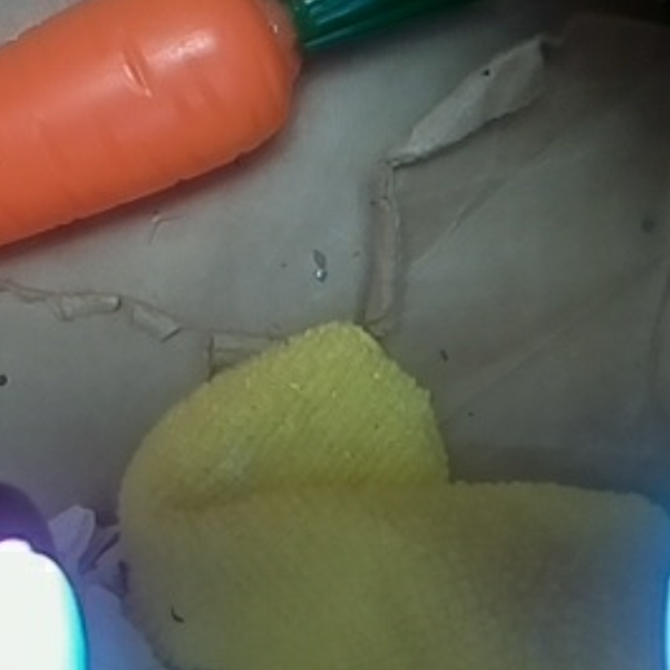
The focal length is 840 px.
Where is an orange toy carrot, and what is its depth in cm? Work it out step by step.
Pixel: (149, 84)
Opposite edges: (39, 27), (115, 205)
Apparent span = √((115 − 39)² + (205 − 27)²) = 194 px
Real span ≈ 2.7 cm
Distance from the camera = focal length × real span ÷ apparent span = 840 × 2.7 ÷ 194 = 11.7 cm
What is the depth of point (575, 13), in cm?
13.7
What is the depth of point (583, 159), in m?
0.140
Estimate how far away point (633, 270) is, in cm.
14.3
